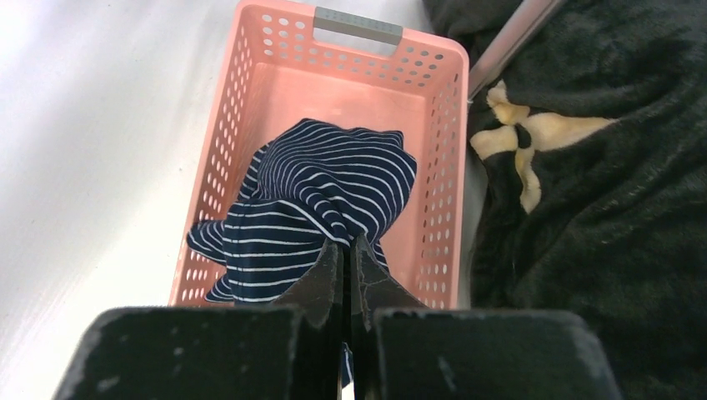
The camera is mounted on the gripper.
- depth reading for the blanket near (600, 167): 0.246 meters.
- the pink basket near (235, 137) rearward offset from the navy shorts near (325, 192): 0.177 meters.
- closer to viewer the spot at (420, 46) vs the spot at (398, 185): The spot at (398, 185).
